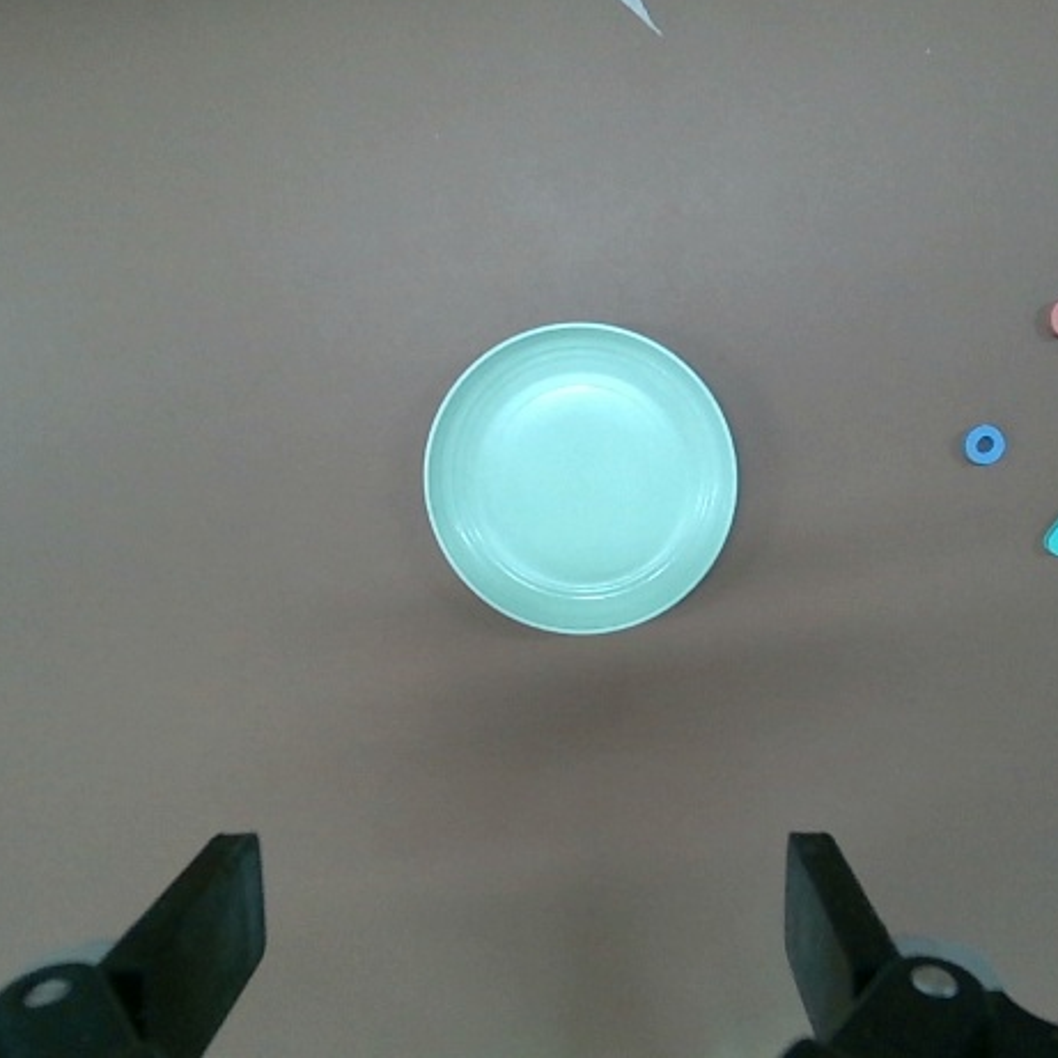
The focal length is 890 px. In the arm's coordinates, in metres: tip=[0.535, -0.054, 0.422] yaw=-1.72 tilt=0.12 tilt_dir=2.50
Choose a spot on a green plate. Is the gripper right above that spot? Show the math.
Green plate: pixel (579, 467)
Going straight down, the gripper lands at: (604, 486)
Error right in the picture ≈ -0.016 m
Error up in the picture ≈ 0.013 m
Picture right, in the arm's axes = (cos(yaw), sin(yaw)) = (cos(-1.72), sin(-1.72)) = (-0.149, -0.989)
Picture up, in the arm's axes = (-sin(yaw), cos(yaw)) = (0.989, -0.149)
Move = error right × picture right + error up × picture up = -0.016 × (-0.149, -0.989) + 0.013 × (0.989, -0.149) = (0.015, 0.014) m
Target = tip + move = (0.535, -0.054) + (0.015, 0.014) = (0.550, -0.040) m
Distance to move = √(0.015² + 0.014²) = 0.021 m
Lined up (within 0.02 m)? 0.021 ≥ 0.02, so no
